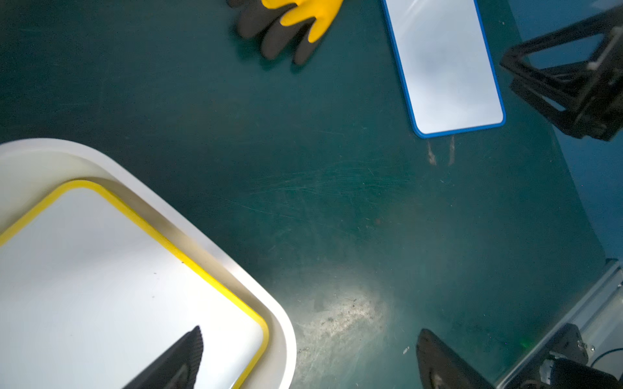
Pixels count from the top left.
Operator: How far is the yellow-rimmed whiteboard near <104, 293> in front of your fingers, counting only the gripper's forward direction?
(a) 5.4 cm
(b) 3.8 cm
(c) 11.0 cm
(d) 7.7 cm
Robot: d
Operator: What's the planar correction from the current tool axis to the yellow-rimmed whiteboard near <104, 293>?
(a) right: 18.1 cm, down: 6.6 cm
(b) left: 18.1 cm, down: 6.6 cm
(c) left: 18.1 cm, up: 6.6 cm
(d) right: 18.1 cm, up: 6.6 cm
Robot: b
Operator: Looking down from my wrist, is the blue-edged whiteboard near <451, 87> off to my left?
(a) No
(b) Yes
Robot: a
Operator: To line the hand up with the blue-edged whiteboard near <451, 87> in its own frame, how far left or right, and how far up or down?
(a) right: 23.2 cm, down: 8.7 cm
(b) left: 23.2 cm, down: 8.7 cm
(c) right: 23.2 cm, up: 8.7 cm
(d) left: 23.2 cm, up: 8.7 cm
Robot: c
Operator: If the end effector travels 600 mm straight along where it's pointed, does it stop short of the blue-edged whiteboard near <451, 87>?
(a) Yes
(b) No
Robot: b
